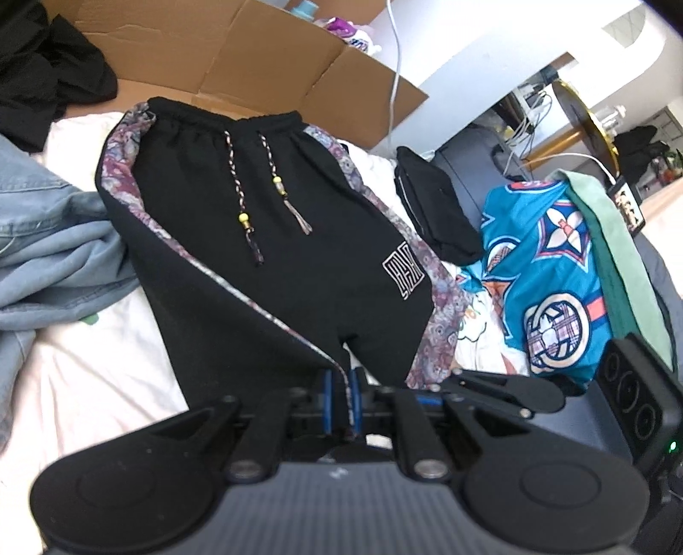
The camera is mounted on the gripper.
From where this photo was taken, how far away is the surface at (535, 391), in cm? 18.2 cm
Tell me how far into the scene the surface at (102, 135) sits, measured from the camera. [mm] 277 mm
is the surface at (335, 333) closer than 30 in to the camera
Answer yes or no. yes
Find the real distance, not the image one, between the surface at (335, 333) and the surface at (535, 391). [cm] 23.8 cm
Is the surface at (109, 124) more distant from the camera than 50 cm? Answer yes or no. no
